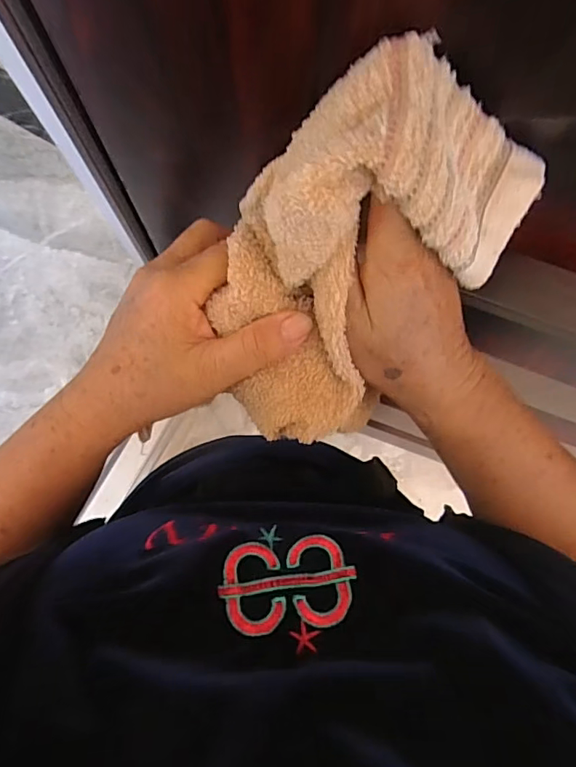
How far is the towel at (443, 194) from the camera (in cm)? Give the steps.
Opposite edges: (479, 104), (233, 393)
Real span ≈ 17.7 cm
Span in pixels = √((479 - 233)² + (393 - 104)²) = 380 px
Focal length ≈ 510 px
Depth = focal length · real span / span in pixels = 510 · 17.7 / 380 = 23.8 cm
